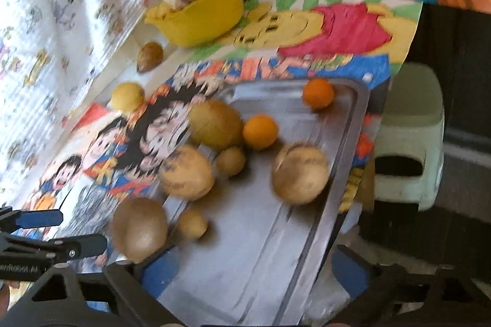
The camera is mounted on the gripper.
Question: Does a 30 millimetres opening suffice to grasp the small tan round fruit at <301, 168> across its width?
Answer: no

